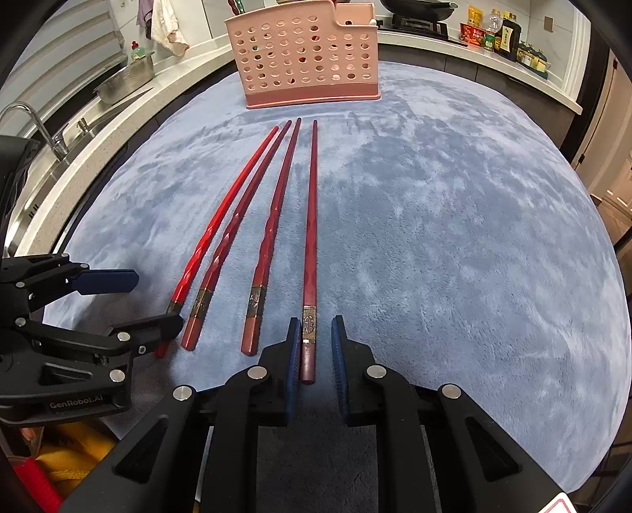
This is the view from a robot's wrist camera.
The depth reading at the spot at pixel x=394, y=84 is 28.5 cm.
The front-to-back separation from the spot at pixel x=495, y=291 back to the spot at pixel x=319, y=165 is 7.1 cm.
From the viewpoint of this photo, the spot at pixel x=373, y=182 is 17.6 cm away.
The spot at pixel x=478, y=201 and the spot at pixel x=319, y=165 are 13.3 cm apart.
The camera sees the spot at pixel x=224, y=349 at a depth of 12.6 cm.
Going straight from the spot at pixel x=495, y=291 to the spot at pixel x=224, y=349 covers 16.4 cm.
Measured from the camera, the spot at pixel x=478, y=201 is 15.6 cm away.
